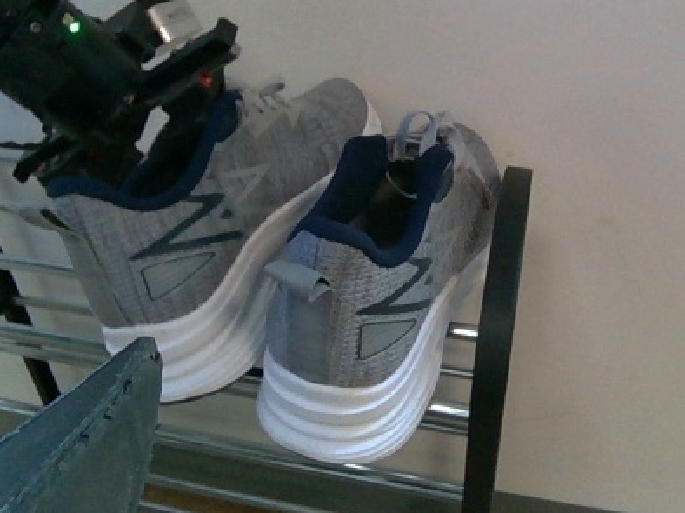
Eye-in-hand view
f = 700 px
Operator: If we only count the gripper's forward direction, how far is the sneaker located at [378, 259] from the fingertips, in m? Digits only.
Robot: 0.168
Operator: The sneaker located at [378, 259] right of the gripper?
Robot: nope
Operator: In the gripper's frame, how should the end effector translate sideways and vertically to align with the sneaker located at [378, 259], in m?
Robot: left 0.014; down 0.098
